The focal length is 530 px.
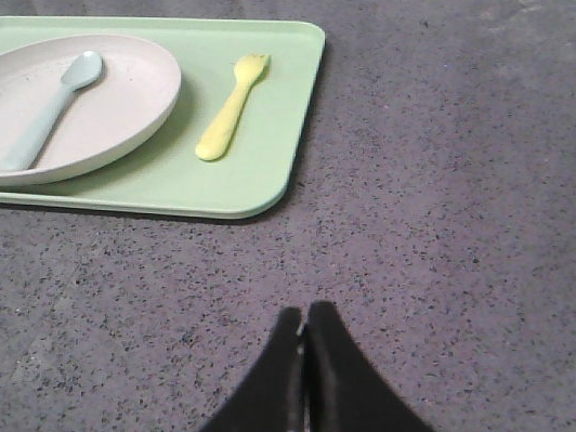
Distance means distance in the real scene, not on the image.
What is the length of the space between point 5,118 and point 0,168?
0.075 m

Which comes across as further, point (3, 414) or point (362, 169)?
point (362, 169)

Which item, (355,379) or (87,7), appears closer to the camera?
(355,379)

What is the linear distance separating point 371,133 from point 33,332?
10.09 inches

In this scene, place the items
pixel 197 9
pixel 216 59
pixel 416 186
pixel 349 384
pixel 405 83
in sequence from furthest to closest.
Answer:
pixel 197 9
pixel 216 59
pixel 405 83
pixel 416 186
pixel 349 384

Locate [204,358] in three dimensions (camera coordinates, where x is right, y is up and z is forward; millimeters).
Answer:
(-43, -73, 276)

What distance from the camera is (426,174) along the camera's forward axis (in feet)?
1.170

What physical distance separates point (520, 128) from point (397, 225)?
137mm

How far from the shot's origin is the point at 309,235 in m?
0.329

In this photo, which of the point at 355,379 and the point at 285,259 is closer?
the point at 355,379

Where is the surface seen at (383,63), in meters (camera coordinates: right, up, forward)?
(0.085, 0.136, 0.467)

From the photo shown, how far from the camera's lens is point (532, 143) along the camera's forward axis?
37.0 cm

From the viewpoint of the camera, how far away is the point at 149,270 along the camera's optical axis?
1.057 ft

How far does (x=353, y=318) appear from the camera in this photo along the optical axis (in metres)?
0.282

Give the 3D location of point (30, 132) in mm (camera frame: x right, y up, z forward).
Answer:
(-197, 64, 419)

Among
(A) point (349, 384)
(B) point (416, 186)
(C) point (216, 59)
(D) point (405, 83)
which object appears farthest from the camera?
(C) point (216, 59)

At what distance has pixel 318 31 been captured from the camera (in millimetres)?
495

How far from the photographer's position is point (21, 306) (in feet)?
1.023

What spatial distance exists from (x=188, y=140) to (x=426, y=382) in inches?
9.86

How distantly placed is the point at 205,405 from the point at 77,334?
0.285 ft

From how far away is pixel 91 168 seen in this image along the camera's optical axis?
1.207 feet

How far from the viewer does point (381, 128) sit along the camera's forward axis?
1.309ft

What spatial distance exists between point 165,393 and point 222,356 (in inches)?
1.25
